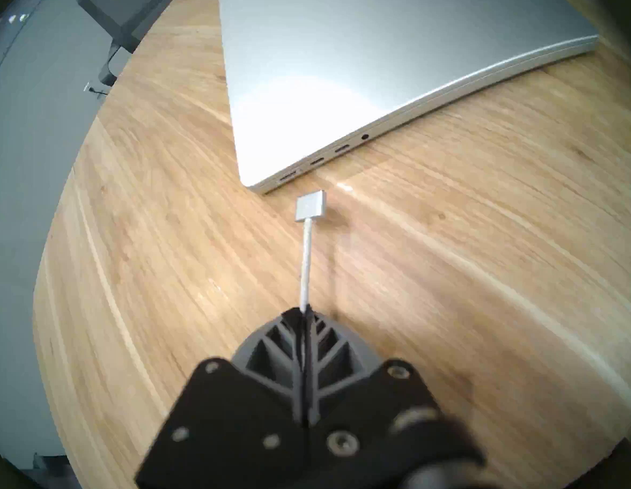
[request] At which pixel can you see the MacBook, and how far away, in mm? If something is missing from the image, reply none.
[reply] (373, 74), 127 mm
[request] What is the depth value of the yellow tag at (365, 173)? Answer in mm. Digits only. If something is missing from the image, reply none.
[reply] none
